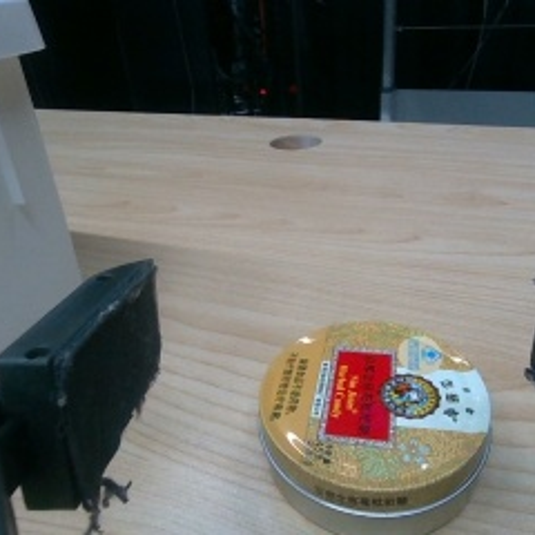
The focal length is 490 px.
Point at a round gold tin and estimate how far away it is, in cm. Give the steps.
Pixel: (375, 413)
Edges: (261, 426), (489, 426)
Span in the image = 489 − 261 = 228 px
Real span ≈ 6.5 cm
Depth = focal length × real span ÷ span in the image = 490 × 6.5 ÷ 228 = 14.0 cm
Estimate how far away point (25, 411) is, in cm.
6.5
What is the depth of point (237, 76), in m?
1.867
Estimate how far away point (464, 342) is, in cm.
20.5
